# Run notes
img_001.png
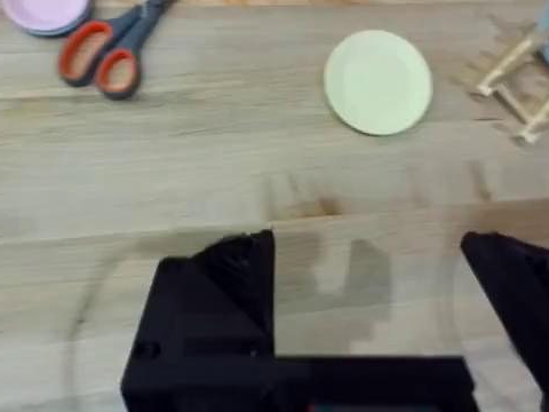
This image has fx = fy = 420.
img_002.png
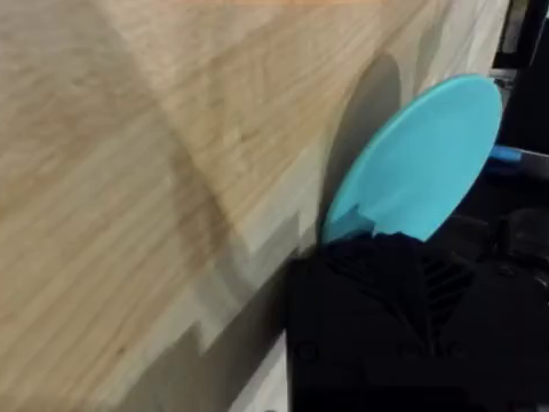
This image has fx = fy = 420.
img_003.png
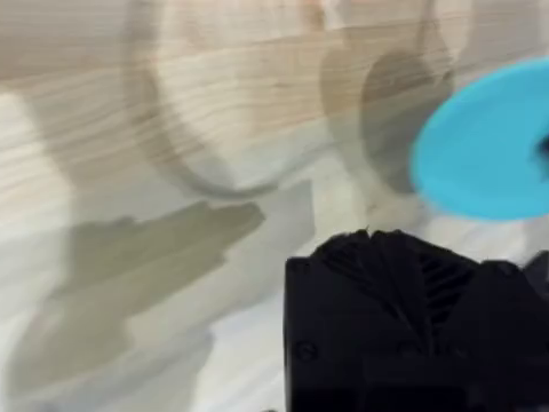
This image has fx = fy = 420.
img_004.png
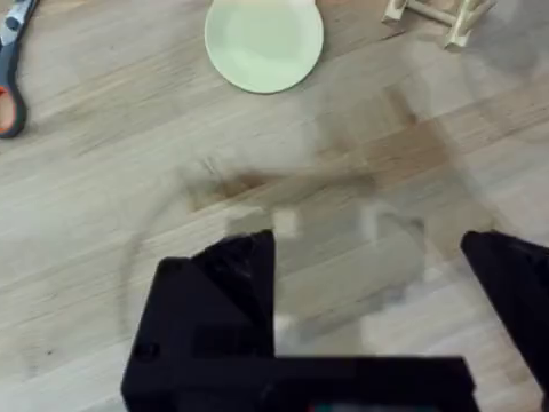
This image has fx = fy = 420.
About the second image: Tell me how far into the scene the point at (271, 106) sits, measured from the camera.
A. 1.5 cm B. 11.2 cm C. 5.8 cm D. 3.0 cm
B. 11.2 cm
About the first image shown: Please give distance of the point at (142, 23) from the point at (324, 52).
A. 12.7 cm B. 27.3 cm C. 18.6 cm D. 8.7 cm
C. 18.6 cm
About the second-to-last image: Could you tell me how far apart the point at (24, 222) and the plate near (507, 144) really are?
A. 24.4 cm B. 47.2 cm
A. 24.4 cm
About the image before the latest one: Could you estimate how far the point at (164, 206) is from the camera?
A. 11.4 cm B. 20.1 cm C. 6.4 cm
B. 20.1 cm
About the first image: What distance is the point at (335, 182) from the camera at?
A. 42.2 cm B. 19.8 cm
A. 42.2 cm
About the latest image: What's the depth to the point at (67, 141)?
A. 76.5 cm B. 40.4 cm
B. 40.4 cm
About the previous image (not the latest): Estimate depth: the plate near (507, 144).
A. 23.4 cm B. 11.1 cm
A. 23.4 cm
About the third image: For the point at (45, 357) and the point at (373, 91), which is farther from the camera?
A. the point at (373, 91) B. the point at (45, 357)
A. the point at (373, 91)
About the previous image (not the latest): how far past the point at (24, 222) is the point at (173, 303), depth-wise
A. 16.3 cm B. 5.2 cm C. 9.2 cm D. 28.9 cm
B. 5.2 cm
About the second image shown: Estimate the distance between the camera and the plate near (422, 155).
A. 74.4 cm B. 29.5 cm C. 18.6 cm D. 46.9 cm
C. 18.6 cm
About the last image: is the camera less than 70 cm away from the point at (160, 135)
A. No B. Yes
B. Yes
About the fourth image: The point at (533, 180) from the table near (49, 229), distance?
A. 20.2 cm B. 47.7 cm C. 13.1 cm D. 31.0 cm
B. 47.7 cm
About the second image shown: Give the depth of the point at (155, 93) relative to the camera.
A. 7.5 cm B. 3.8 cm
A. 7.5 cm
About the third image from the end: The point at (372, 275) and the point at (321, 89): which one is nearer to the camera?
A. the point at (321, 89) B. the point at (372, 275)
A. the point at (321, 89)
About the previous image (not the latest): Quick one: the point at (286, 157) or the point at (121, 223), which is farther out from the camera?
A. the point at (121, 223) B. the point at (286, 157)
B. the point at (286, 157)
